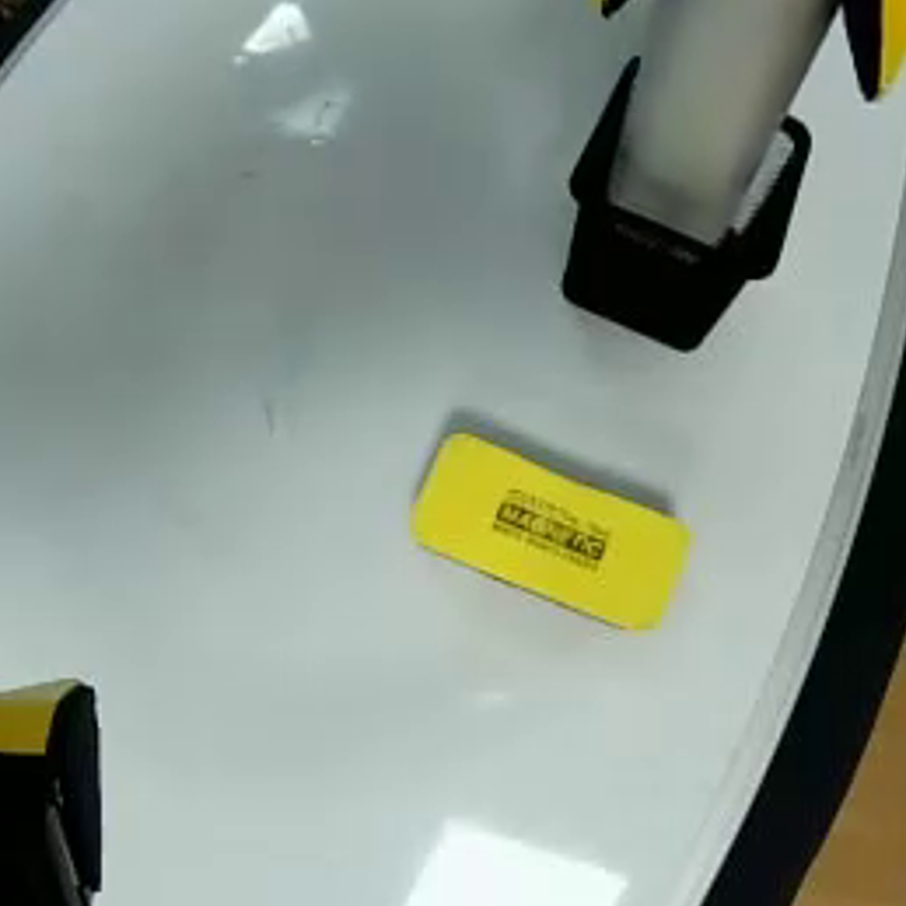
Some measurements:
Query: So how far away from us is the yellow eraser in this picture in centimetres?
Result: The yellow eraser sits about 28.8 cm away.
Query: Is the yellow eraser small enough across to fit a 3 cm opening?
Result: Nope
Query: Figure out the length of the yellow eraser. (Unit: centimetres)
Result: That's around 10.8 cm.
